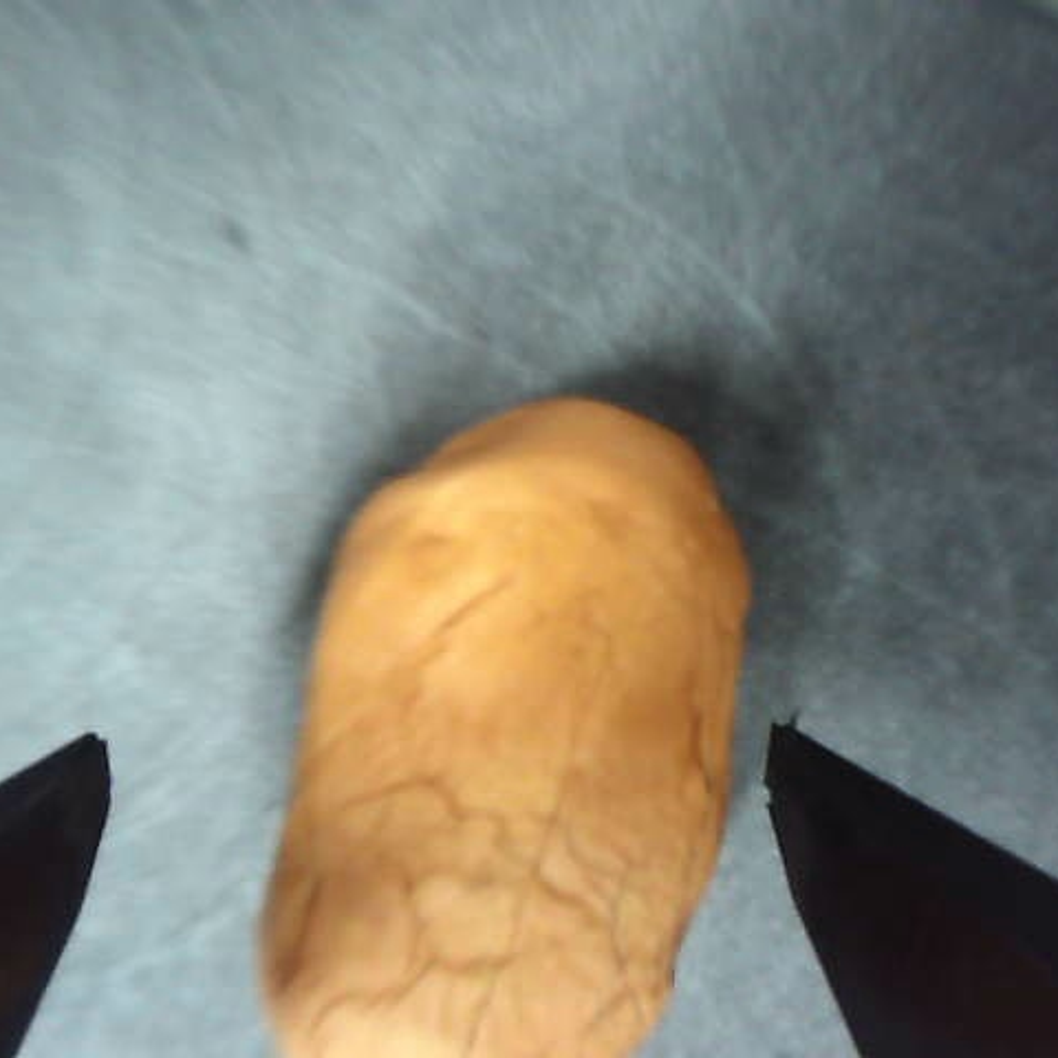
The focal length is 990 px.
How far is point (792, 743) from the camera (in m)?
0.12
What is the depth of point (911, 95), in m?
0.13
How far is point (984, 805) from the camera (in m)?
0.14
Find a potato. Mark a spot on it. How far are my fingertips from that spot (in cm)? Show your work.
Where the fingertips would meet: pixel (442, 764), depth ≈ 12.3 cm
Potato: pixel (516, 739), depth ≈ 10.1 cm
Forward = object depth − fingertip depth = 10.1 − 12.3 = -2.2 cm
Right of the fingertips ≈ 0.7 cm
Down from the fingertips ≈ -0.8 cm
Distance = √(forward² + right² + down²) = √((-2.2)² + 0.7² + (-0.8)²) = 2.4 cm
